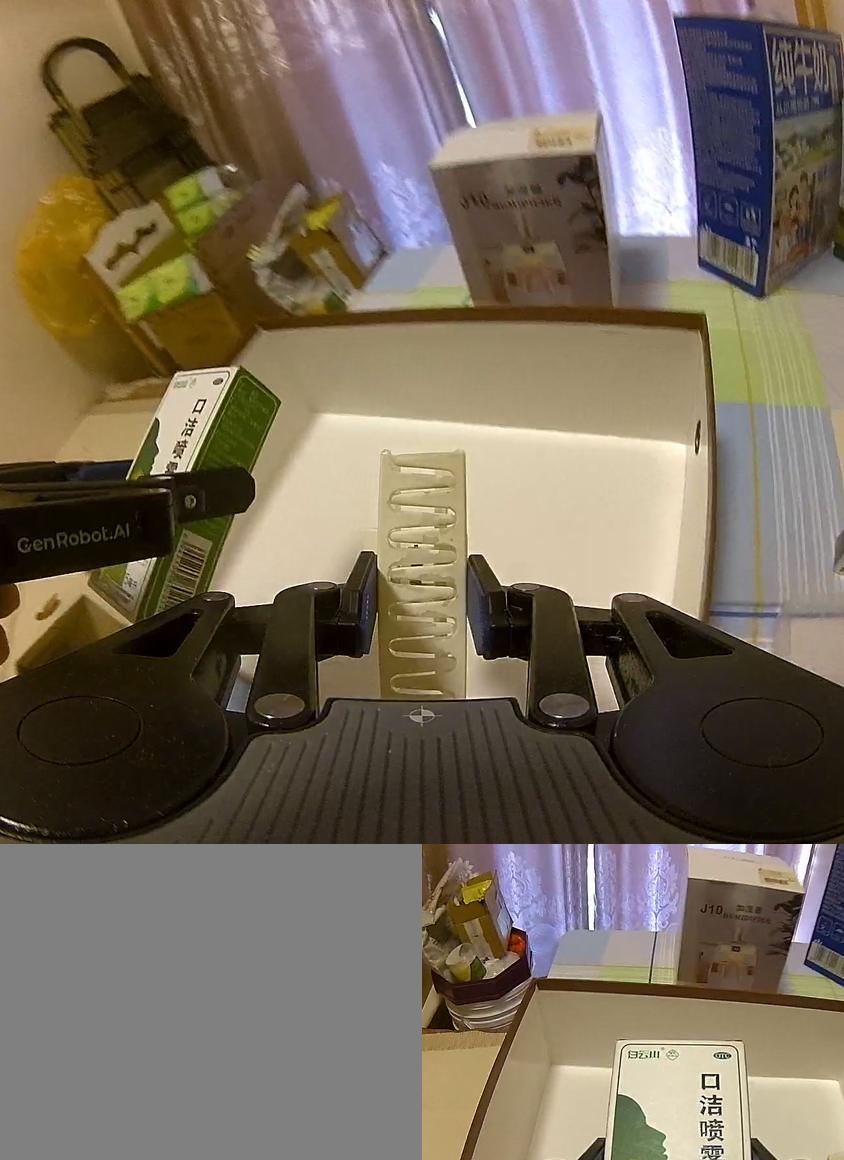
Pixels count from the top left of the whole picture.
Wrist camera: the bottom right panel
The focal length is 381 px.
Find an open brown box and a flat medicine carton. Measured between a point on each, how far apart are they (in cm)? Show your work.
Open brown box: at (512, 1057), depth ≈ 28.3 cm
Flat medicine carton: at (680, 1144), depth ≈ 13.2 cm
Gap in the image plane ≈ 13.5 cm
Depth gap = 28.3 - 13.2 = 15.1 cm
Distance = sqrt(gap in the image plane^2 + depth gap^2) = sqrt(13.5^2 + 15.1^2) = 20.3 cm
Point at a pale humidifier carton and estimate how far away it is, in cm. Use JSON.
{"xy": [738, 919], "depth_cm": 40.5}
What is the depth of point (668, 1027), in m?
0.365
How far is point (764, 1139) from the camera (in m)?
0.366
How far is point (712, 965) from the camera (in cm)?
45.1
